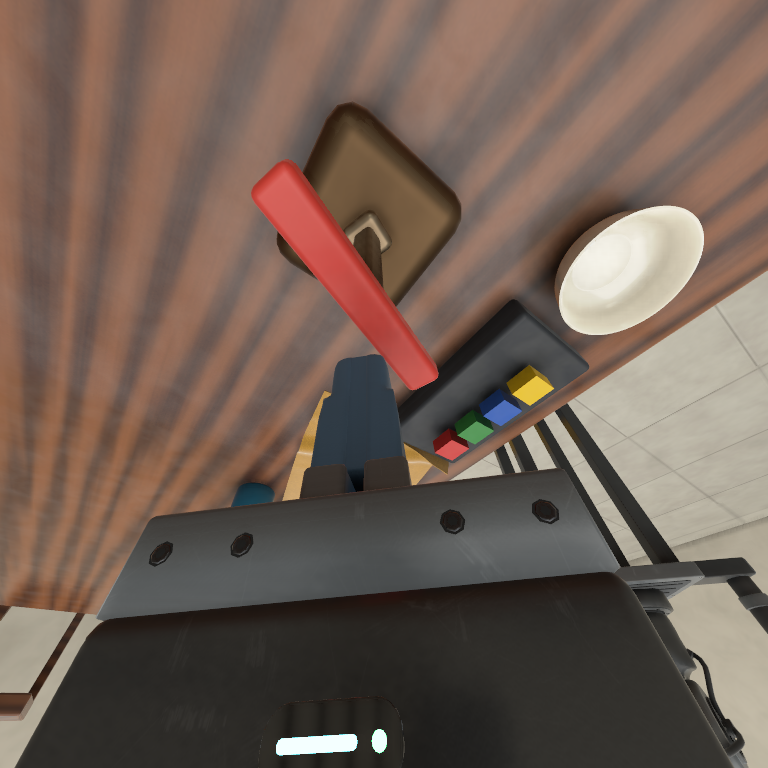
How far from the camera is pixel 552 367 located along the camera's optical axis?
32.7cm

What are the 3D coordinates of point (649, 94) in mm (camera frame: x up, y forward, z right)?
(207, 214, 190)

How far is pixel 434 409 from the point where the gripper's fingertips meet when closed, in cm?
24.4

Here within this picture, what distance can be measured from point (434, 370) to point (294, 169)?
108mm

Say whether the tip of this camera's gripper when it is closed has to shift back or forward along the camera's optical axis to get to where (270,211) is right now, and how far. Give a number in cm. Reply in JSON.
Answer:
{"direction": "back", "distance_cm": 2.0}

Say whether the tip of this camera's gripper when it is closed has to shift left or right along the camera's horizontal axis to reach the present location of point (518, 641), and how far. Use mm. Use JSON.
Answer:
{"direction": "right", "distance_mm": 27}

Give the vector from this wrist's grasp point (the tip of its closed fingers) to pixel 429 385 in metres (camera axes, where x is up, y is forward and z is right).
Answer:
(0.001, 0.236, 0.063)

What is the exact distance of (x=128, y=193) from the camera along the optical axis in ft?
0.80

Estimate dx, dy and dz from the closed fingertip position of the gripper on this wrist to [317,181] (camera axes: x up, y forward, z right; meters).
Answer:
(0.143, 0.076, -0.039)

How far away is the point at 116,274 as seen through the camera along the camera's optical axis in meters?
0.28

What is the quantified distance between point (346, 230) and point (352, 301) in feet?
0.36

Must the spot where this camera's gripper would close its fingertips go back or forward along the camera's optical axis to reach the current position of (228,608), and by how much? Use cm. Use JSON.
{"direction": "back", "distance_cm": 7.8}

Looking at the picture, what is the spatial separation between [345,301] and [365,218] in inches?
4.26

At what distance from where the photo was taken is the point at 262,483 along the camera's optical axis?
52.5cm

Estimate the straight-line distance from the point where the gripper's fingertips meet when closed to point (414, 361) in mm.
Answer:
38

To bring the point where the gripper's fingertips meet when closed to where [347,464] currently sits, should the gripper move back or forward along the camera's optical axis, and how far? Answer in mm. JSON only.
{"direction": "back", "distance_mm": 50}

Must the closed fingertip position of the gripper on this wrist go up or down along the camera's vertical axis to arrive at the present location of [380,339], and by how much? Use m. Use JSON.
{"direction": "up", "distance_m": 0.025}

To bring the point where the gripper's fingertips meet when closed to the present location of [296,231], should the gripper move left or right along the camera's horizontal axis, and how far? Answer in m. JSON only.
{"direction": "left", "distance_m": 0.027}

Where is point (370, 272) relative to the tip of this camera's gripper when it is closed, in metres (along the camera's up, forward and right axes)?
(0.053, 0.003, 0.001)

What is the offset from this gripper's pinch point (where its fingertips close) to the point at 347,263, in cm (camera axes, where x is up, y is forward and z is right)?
(5.3, -0.7, -0.8)
